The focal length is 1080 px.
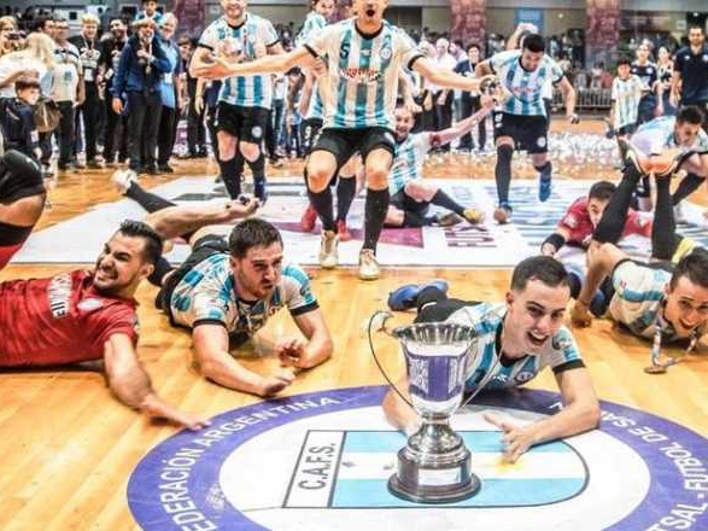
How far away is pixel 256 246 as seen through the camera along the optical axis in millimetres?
3900

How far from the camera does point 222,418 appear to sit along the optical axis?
11.5ft

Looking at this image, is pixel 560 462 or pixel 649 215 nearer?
pixel 560 462

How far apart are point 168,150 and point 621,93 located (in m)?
5.28

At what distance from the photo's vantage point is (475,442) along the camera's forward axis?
3.20m

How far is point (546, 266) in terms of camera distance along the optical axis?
10.2ft

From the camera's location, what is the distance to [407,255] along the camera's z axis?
21.5 ft

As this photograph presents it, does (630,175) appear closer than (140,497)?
No

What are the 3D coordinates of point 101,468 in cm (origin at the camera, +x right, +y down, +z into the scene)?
(-71, 57, 307)

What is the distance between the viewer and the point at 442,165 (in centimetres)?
1322

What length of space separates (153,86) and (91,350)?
780cm

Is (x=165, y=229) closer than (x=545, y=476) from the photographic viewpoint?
No

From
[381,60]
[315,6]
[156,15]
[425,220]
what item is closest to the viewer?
[381,60]

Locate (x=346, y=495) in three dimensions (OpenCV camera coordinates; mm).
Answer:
(-18, 591, 2794)

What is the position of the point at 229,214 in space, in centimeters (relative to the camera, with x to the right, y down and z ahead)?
(-58, -24, 513)

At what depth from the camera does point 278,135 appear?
1429 centimetres

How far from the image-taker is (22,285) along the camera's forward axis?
13.5 ft

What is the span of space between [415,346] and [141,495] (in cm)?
82

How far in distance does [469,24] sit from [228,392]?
80.8ft

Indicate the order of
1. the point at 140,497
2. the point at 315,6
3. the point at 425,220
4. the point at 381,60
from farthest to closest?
the point at 315,6
the point at 425,220
the point at 381,60
the point at 140,497

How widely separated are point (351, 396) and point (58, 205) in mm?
5753

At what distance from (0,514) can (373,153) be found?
3.67m

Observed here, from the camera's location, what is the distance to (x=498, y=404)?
3608 millimetres
